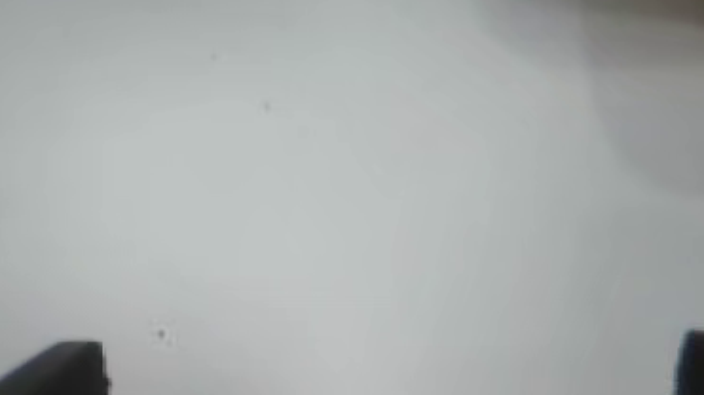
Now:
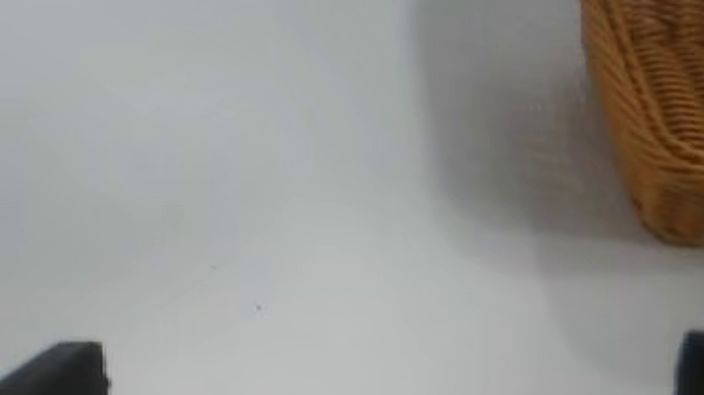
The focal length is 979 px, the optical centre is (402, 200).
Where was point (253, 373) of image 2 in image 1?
[264, 176]
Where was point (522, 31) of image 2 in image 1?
out of view
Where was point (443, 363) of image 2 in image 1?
[474, 167]
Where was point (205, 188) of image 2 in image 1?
out of view
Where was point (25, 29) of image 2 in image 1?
out of view
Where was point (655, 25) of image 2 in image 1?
out of view
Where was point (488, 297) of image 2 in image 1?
[528, 89]
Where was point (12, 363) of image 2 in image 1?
out of view
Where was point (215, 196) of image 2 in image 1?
out of view
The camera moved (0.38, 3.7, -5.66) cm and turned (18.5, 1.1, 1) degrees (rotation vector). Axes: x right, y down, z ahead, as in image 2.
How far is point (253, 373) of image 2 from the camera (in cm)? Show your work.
Same point in image 1: (264, 176)
Lens distortion: small
Without the rotation = (264, 176) rotated by (-18.5, -1.1, -1) degrees = (240, 504)
Shift in y = 504 - 373 = 131 px
Pixels from centre = 504 - 200 = 304 px
Depth = (focal length * move down - pixels from centre * move ahead) / shift = (979 * 3.7 - 304 * (-5.66)) / 131 = (3622.3 - (-1720.64)) / 131 = 5342.94 / 131 = 40.8 cm
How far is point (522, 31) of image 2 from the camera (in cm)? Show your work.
Same point in image 1: out of view, so can't triangulate
Estimated depth: about 54.9 cm
